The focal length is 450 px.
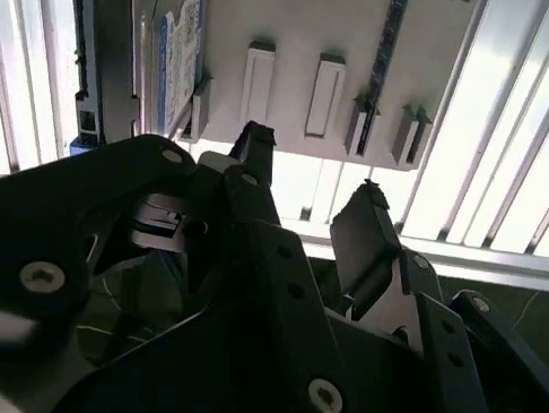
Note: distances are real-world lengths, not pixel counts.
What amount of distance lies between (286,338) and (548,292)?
1.393 ft

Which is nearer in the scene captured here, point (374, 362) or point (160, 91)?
point (374, 362)

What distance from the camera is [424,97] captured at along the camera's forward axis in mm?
310

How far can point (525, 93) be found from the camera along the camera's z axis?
0.312 metres

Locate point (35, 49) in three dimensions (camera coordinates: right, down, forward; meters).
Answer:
(-0.166, -0.109, 0.311)

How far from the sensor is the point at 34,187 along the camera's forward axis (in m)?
0.079

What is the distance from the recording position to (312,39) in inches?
11.42

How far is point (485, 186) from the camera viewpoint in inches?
13.89

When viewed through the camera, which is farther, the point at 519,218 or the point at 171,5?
the point at 519,218

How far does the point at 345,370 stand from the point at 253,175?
5.9 cm

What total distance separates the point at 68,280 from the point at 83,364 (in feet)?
0.041

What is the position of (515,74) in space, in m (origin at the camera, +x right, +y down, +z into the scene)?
(0.167, -0.092, 0.305)

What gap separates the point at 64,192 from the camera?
0.081 meters

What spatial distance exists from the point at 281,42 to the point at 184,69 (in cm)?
7.9

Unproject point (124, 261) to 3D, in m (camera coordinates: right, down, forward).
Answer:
(-0.033, 0.012, 0.099)

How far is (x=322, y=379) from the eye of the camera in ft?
0.214

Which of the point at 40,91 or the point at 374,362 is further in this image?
the point at 40,91

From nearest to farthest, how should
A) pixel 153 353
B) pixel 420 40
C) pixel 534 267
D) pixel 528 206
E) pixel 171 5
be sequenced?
pixel 153 353, pixel 171 5, pixel 420 40, pixel 528 206, pixel 534 267

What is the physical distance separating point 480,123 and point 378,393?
0.298 metres

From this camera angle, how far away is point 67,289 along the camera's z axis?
0.211 feet

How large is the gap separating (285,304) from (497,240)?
357 millimetres

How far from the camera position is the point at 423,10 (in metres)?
0.279

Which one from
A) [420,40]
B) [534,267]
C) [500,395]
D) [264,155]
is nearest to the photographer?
[500,395]
